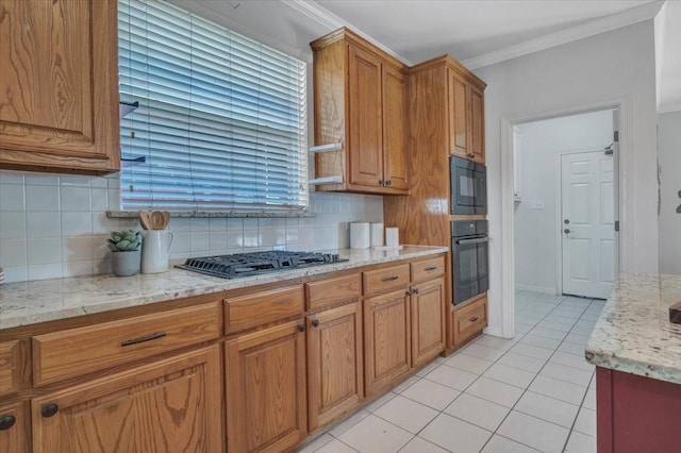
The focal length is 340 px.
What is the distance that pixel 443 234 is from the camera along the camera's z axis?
9.06ft

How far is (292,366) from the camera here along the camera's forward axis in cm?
159

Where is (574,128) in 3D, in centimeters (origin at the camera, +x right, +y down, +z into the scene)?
(318, -134, 461)

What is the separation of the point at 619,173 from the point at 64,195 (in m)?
3.64

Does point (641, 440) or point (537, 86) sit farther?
point (537, 86)

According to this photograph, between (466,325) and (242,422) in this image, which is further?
(466,325)

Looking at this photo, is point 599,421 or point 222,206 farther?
point 222,206

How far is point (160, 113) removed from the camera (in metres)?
1.80

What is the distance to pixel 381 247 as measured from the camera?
9.17ft

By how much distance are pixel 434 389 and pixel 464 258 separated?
3.62ft

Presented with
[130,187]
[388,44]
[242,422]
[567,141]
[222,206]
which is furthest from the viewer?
[567,141]

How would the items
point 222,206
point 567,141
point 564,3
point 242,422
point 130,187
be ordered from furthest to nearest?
point 567,141
point 564,3
point 222,206
point 130,187
point 242,422

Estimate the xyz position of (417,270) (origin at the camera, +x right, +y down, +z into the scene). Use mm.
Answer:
(552, 316, 2426)

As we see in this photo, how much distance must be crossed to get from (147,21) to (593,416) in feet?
10.7

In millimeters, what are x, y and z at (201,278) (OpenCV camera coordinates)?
(-589, 219, 1438)

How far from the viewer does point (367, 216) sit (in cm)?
298

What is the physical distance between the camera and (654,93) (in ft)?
8.30

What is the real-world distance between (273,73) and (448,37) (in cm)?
160

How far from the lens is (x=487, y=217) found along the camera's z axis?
130 inches

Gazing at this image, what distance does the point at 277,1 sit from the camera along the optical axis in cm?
216

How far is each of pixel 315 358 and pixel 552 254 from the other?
4395 mm

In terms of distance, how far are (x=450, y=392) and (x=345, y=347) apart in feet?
2.88

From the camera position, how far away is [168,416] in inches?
46.9
